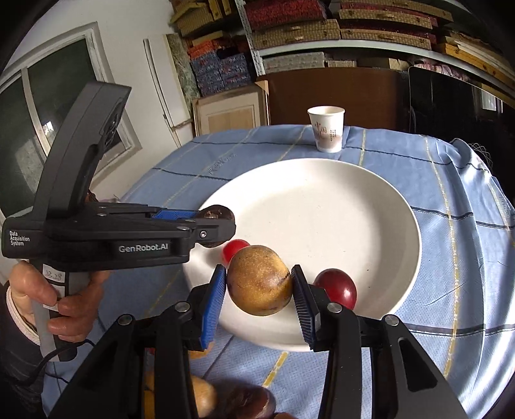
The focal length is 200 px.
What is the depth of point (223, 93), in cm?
122.8
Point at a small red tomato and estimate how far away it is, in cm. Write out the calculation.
Location: (226, 253)
Edge pixels: (222, 260), (242, 239)
Apparent size = √((242 - 222)² + (260 - 239)²) = 29 px
Real size ≈ 2.9 cm
Distance from the camera = focal length × real size / apparent size = 200 × 2.9 / 29 = 20.0 cm
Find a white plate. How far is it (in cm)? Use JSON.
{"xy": [322, 213], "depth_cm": 24.0}
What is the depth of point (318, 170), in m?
0.28
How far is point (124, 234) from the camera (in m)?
0.08
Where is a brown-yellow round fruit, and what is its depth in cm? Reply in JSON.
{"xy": [260, 285], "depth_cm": 10.4}
